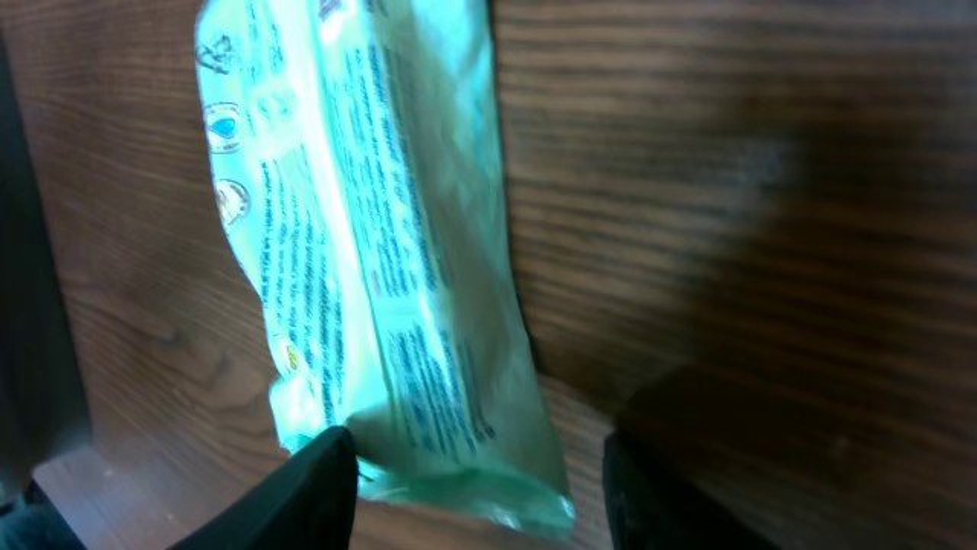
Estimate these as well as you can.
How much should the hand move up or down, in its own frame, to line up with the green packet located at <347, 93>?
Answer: 6.4 centimeters up.
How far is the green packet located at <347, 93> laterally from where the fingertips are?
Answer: 2.3 centimeters to the left.
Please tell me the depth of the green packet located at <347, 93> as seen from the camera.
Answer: 8.3 centimeters.
